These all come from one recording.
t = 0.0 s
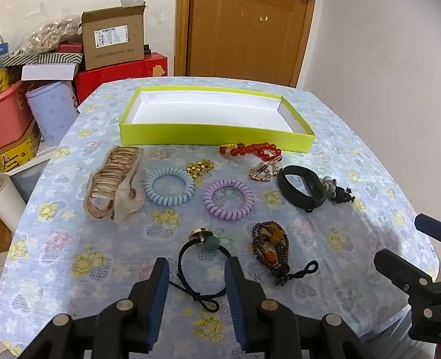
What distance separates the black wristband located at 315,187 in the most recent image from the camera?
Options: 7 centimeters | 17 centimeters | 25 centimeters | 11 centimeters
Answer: 25 centimeters
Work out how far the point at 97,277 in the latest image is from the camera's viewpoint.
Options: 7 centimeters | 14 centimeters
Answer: 14 centimeters
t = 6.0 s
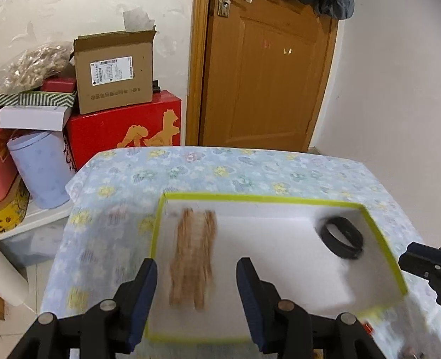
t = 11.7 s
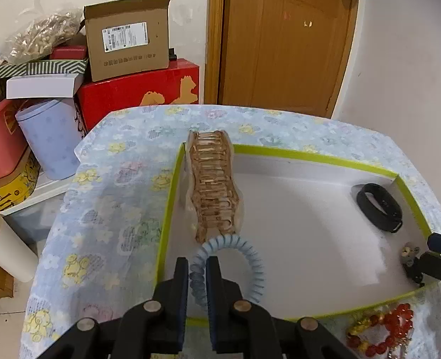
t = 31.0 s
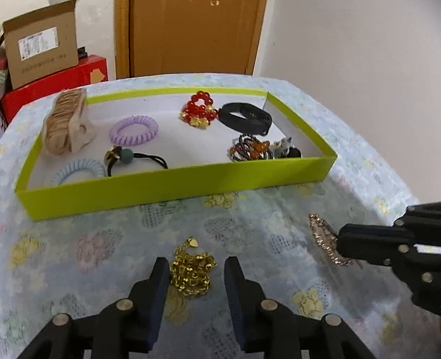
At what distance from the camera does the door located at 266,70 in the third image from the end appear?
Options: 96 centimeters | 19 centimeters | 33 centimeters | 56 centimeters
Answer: 96 centimeters
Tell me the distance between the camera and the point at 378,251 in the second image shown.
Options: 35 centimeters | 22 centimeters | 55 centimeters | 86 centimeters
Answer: 22 centimeters
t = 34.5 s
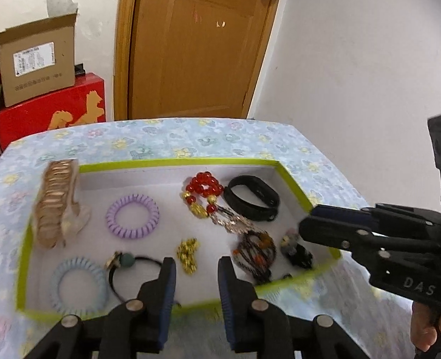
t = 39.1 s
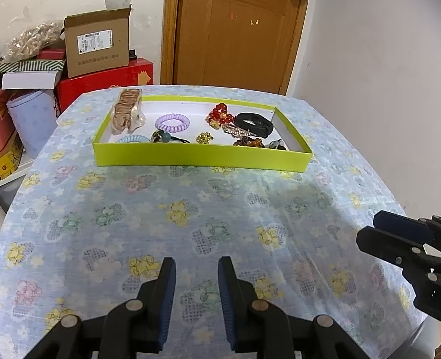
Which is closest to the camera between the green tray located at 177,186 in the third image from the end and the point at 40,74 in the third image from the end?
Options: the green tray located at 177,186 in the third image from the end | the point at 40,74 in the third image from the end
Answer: the green tray located at 177,186 in the third image from the end
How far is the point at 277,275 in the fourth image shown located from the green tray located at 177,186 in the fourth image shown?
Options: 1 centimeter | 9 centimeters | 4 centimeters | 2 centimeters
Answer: 9 centimeters
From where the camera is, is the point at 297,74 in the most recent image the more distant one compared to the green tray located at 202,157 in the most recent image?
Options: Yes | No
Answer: Yes
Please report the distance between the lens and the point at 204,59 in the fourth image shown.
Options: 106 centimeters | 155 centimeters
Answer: 106 centimeters
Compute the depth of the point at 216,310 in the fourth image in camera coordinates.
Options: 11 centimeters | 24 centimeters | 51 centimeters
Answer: 11 centimeters
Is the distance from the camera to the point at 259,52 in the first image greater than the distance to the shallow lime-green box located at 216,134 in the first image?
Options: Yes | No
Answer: Yes
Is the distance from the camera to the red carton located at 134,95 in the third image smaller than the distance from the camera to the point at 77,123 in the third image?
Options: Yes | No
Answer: No
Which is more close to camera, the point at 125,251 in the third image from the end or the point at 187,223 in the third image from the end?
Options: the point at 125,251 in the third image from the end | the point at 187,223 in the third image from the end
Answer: the point at 125,251 in the third image from the end
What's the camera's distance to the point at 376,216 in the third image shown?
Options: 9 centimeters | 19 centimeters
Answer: 19 centimeters
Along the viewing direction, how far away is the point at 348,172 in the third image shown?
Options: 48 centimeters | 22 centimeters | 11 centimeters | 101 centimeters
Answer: 22 centimeters
